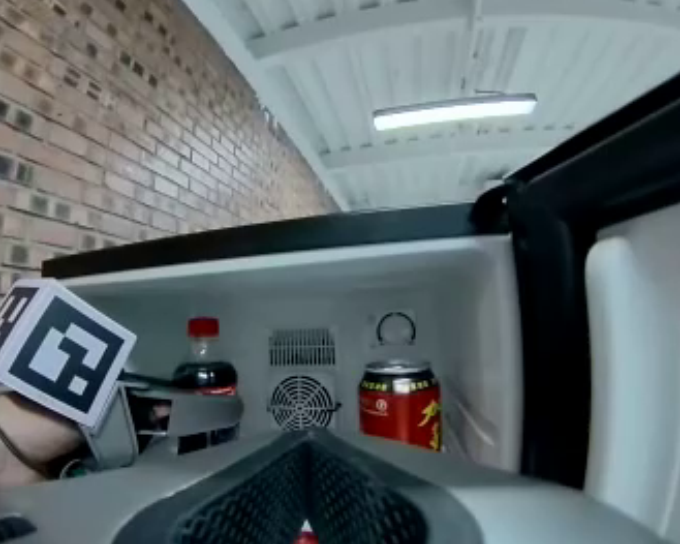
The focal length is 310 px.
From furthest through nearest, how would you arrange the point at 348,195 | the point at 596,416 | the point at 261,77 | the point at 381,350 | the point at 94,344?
1. the point at 348,195
2. the point at 261,77
3. the point at 381,350
4. the point at 94,344
5. the point at 596,416

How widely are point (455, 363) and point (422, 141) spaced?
2.94 meters

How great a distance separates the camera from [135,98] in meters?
0.76

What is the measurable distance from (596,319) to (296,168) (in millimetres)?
2165

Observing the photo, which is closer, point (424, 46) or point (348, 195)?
point (424, 46)

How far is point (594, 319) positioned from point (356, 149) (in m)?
3.08

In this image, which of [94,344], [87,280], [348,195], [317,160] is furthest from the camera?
[348,195]

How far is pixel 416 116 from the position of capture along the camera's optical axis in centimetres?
184.7

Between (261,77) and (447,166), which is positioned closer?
(261,77)

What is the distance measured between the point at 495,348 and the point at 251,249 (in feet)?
0.52

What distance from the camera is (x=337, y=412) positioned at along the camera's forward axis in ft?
1.18

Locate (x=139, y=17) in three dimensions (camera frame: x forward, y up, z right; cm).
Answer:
(72.7, 82.7, -62.7)

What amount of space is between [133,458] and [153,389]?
1.83 inches

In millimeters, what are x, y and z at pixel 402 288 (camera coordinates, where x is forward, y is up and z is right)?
(365, -19, 73)

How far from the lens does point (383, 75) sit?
1.94 metres

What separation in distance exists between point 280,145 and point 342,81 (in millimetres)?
682

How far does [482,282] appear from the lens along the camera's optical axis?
186 millimetres

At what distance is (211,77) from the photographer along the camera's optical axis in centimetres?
113.6

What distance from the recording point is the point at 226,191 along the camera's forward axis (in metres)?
1.25

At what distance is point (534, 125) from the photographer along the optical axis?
2.47m

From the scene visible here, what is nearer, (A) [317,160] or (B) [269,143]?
(B) [269,143]

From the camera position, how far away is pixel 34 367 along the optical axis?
0.369ft

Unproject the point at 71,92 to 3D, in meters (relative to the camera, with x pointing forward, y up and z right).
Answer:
(0.552, 0.451, -0.650)
